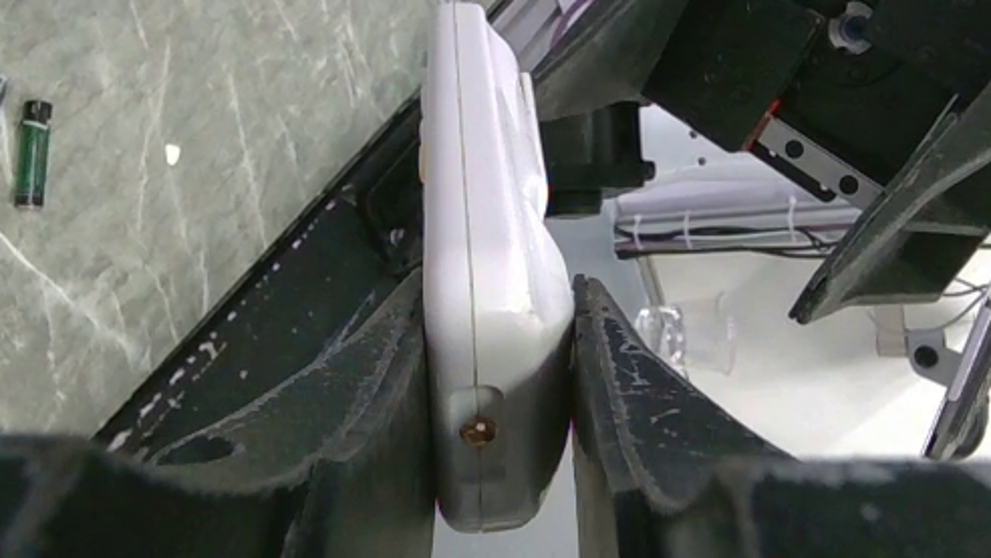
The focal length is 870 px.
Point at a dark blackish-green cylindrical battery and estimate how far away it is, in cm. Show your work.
Location: (39, 111)
Edge pixels: (29, 209), (36, 102)
Size in the image = sqrt((36 - 29)**2 + (209 - 102)**2) = 107 px
Physical size ~ 4.3 cm
Depth = focal length * physical size / size in the image = 870 * 4.3 / 107 = 35.0 cm
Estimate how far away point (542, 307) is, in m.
0.11
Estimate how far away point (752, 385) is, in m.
1.08
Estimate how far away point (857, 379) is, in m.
1.03
